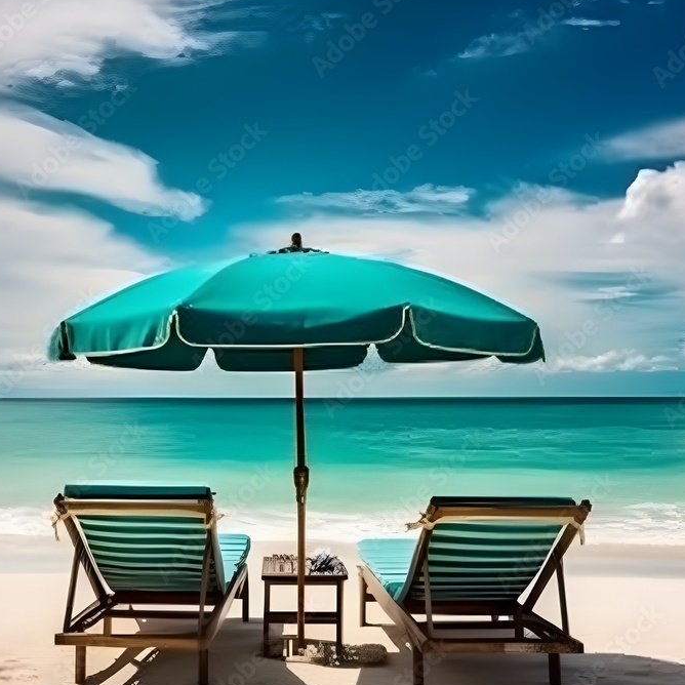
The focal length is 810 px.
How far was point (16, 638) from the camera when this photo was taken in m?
4.66

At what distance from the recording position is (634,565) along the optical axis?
7845 millimetres

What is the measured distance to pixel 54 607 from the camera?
18.2ft

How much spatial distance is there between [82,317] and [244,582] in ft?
7.37

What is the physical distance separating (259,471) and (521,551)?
67.2 ft

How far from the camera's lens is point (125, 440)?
1495 inches

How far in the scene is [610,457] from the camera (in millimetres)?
27119

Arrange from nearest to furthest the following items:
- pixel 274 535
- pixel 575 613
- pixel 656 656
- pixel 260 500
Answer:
pixel 656 656 → pixel 575 613 → pixel 274 535 → pixel 260 500

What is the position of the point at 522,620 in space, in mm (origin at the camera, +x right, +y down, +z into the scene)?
(931, 1449, 4245)

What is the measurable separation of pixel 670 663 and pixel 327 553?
1964 mm

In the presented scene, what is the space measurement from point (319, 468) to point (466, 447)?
9.28 metres

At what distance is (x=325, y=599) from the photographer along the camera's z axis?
6.07m

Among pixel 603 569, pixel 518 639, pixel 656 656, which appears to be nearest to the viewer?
pixel 518 639

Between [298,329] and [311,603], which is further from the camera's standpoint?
[311,603]

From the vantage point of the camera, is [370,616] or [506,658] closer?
[506,658]

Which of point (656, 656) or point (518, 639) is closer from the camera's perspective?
point (518, 639)

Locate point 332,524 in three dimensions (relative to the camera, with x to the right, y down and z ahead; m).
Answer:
(-0.16, 2.84, 12.57)

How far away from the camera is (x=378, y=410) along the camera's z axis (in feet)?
212

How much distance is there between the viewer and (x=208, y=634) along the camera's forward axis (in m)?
3.84

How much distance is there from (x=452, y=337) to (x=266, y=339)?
0.79 meters

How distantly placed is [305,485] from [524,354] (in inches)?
59.9

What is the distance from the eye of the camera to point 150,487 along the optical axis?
375 cm

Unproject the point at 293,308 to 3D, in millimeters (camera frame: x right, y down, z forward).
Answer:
(-206, -142, 3386)
